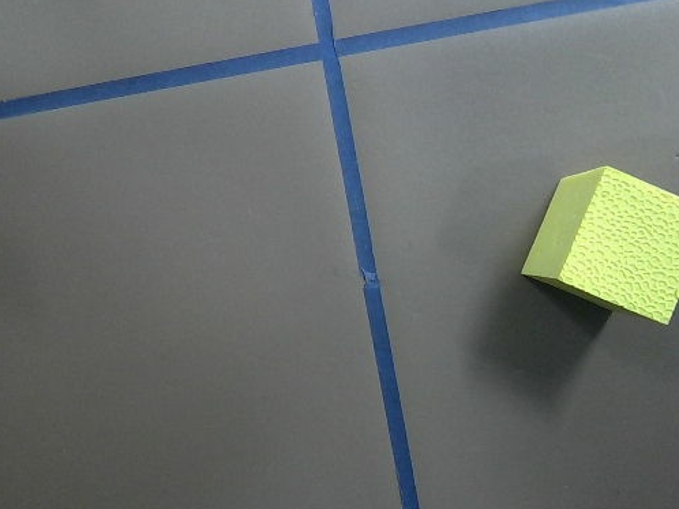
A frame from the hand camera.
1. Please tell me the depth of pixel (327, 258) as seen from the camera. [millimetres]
371 mm
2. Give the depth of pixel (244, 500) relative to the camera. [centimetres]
37.0 cm
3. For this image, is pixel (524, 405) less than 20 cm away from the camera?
nope
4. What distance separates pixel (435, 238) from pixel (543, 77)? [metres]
0.112 m
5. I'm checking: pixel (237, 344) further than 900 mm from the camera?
nope
